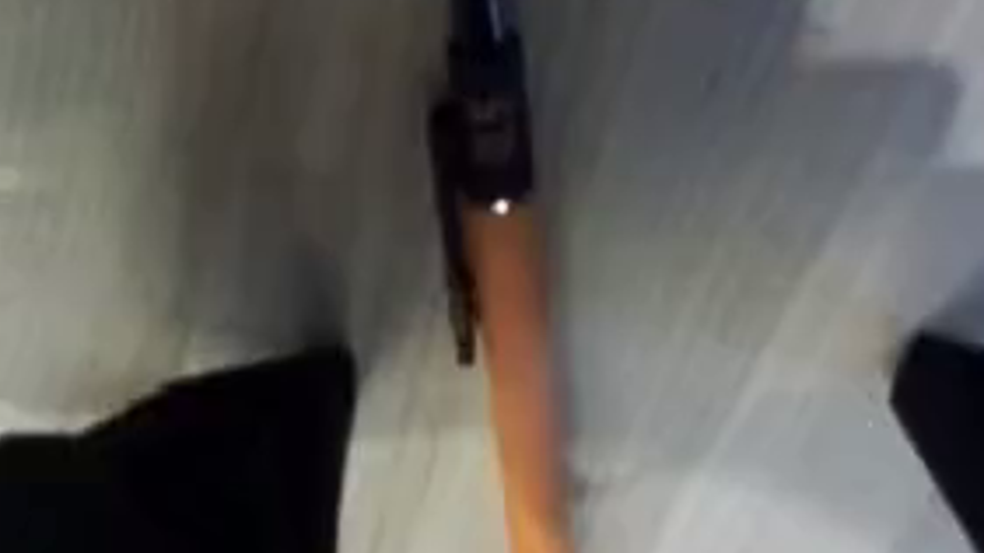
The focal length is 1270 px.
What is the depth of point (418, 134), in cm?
17.6
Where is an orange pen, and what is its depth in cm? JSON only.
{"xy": [481, 117], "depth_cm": 16.5}
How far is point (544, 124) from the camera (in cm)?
17.6
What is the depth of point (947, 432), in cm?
18.9
